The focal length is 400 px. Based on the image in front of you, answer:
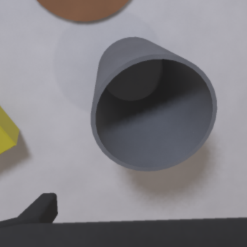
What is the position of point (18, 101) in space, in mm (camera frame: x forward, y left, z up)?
(332, 87, 18)

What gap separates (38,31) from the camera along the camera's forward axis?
1.013ft

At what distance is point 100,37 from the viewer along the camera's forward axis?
318 mm

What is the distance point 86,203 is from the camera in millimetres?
389

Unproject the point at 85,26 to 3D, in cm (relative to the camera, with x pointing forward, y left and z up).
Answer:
(31.2, 3.0, 7.7)

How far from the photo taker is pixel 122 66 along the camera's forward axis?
0.771 feet

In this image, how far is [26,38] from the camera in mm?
310

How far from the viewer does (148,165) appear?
0.27 meters

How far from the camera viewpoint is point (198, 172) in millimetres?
392

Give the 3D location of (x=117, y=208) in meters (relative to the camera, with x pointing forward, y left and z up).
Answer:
(0.397, 0.006, -0.084)

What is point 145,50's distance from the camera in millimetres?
250

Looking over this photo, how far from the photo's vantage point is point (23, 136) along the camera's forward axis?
0.35 m
